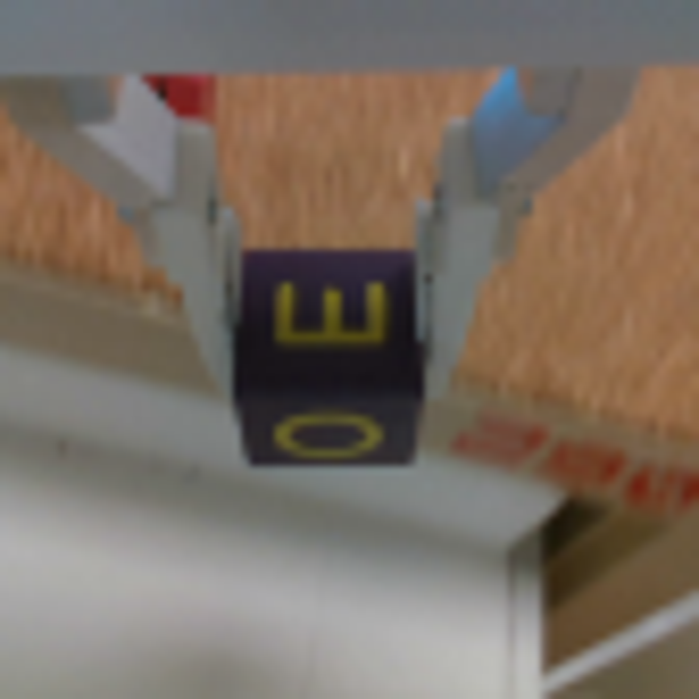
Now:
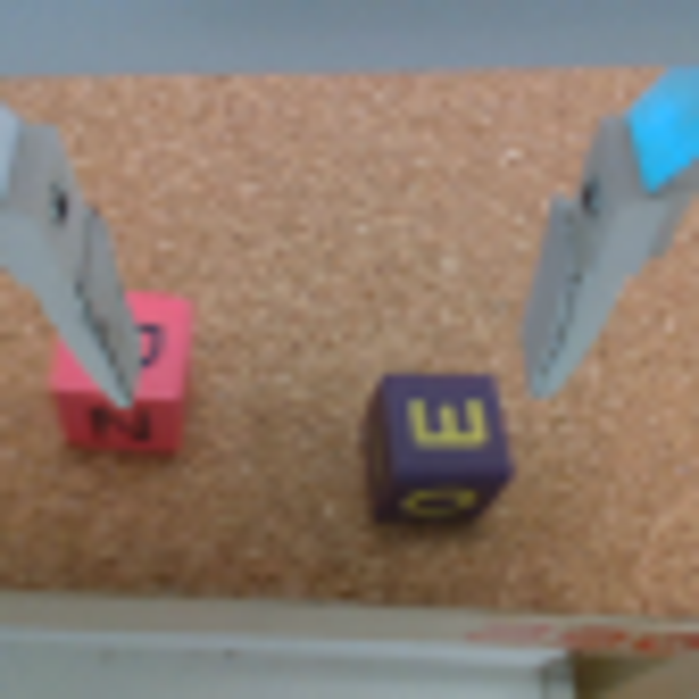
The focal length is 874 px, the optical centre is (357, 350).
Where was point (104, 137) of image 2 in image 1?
out of view
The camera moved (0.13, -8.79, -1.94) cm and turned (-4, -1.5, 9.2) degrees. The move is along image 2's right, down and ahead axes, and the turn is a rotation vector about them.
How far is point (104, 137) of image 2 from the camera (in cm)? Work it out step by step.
Same point in image 1: out of view, so can't triangulate
Depth by eye: about 31.9 cm
